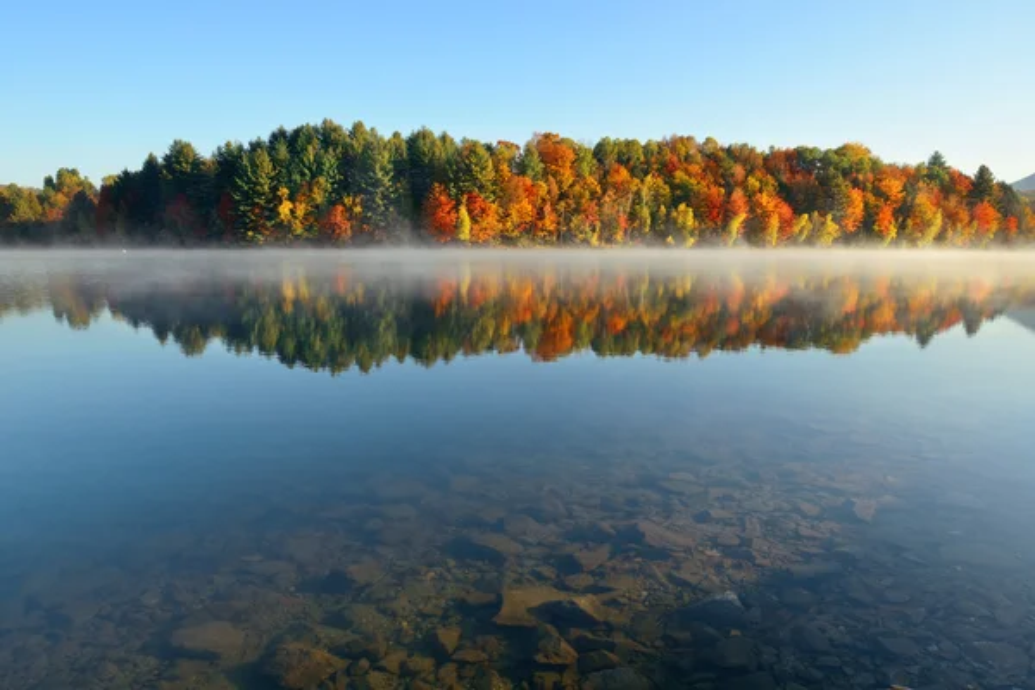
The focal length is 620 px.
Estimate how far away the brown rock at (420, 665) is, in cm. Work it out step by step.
Opposite edges: (403, 664), (435, 666)
True size ≈ 36.5 cm
Size in pixels = sqrt((435 - 403)^2 + (666 - 664)^2) = 32 px
Distance = focal length * true size / size in pixels = 620 * 36.5 / 32 = 707.2 cm
